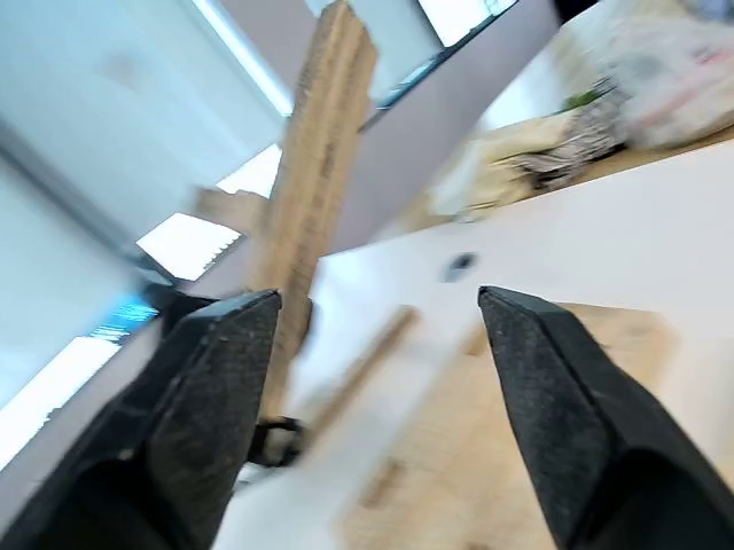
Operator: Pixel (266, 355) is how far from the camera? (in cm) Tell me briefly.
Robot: Looking through the camera, pixel (266, 355) is about 9.1 cm away.
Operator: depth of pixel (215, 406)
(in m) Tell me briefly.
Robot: Looking through the camera, pixel (215, 406) is about 0.066 m away.
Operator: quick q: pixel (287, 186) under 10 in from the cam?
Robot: yes
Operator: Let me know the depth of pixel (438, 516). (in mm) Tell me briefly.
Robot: Pixel (438, 516) is at a depth of 211 mm.
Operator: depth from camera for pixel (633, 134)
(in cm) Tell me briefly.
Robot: Pixel (633, 134) appears at a camera distance of 40.1 cm.
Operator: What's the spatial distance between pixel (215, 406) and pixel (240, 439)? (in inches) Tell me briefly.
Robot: The segment joining pixel (215, 406) and pixel (240, 439) has a length of 0.6 in.
